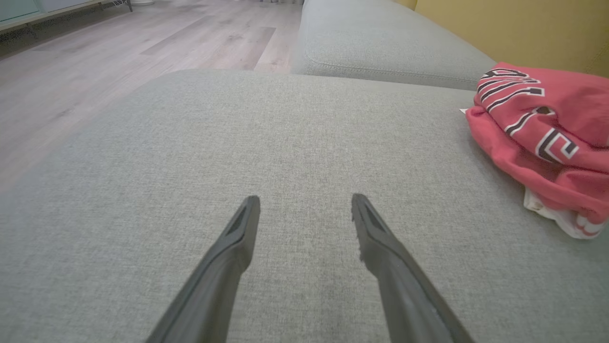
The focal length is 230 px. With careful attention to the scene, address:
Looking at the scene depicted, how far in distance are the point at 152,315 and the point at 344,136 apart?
197 mm

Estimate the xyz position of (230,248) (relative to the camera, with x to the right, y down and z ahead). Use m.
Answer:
(-0.025, 0.022, 0.076)

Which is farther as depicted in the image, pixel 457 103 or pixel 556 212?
pixel 457 103

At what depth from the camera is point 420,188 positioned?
0.605ft

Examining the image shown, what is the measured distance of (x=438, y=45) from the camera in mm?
591

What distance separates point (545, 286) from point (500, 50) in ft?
2.67

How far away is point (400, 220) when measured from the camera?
0.535 ft

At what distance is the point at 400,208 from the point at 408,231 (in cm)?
1.9

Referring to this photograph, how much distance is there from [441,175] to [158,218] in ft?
0.72

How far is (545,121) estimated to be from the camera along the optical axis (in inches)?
6.62

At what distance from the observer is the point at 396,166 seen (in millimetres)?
199

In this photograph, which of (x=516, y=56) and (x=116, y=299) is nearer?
(x=116, y=299)

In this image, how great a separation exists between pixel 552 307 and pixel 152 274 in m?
0.24

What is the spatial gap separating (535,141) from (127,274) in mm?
292

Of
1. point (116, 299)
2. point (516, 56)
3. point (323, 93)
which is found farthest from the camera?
point (516, 56)

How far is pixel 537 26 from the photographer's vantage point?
0.54 meters

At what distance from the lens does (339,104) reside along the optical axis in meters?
0.28

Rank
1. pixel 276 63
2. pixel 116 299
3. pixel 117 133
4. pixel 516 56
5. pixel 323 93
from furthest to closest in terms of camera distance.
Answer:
pixel 276 63 > pixel 516 56 > pixel 323 93 > pixel 117 133 > pixel 116 299

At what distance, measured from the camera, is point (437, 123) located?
0.26m

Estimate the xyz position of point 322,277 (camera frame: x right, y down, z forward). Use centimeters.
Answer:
(1.0, 5.6, 13.6)

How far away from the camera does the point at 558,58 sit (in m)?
0.49

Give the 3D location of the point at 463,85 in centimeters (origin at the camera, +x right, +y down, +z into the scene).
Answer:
(36.5, -22.0, 52.5)

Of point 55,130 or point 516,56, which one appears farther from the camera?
point 55,130
